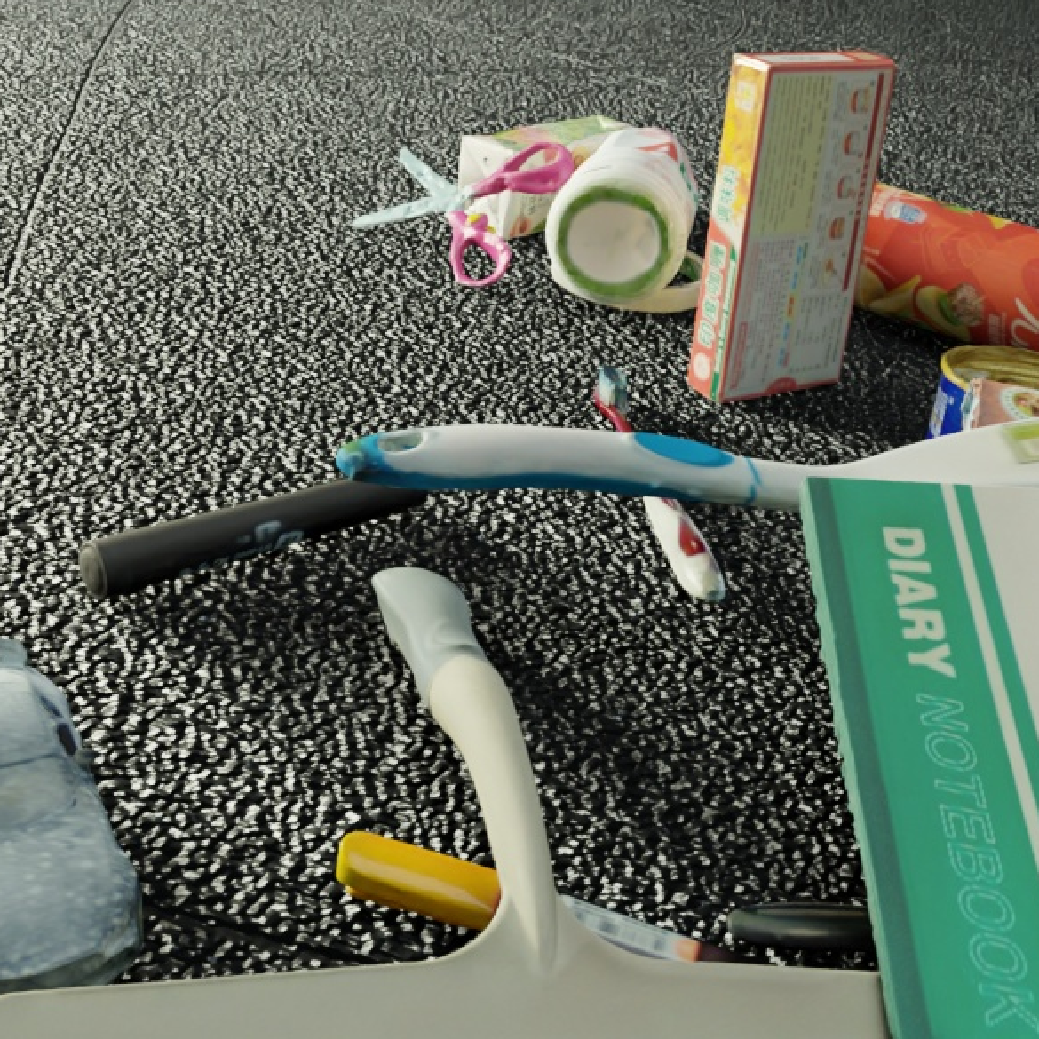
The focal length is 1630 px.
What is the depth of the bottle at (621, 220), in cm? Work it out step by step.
Opposite edges: (626, 127), (626, 310)
True size parallel to the image plane ~ 9.6 cm
Apparent size = 310 - 127 = 183 px
Distance = focal length * true size / apparent size = 1630 * 9.6 / 183 = 85.5 cm
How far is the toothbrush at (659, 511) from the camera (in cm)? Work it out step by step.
Opposite edges: (597, 374), (712, 602)
True size parallel to the image plane ~ 10.3 cm
Apparent size = sqrt((712 - 597)**2 + (602 - 374)**2) = 255 px
Distance = focal length * true size / apparent size = 1630 * 10.3 / 255 = 65.8 cm
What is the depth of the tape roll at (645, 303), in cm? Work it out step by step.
Opposite edges: (578, 297), (702, 259)
True size parallel to the image plane ~ 6.9 cm
Apparent size = sqrt((702 - 578)**2 + (297 - 259)**2) = 130 px
Distance = focal length * true size / apparent size = 1630 * 6.9 / 130 = 86.5 cm
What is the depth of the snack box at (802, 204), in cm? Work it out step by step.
Opposite edges: (816, 51), (765, 396)
True size parallel to the image plane ~ 15.8 cm
Apparent size = sqrt((816 - 765)**2 + (396 - 51)**2) = 349 px
Distance = focal length * true size / apparent size = 1630 * 15.8 / 349 = 73.8 cm
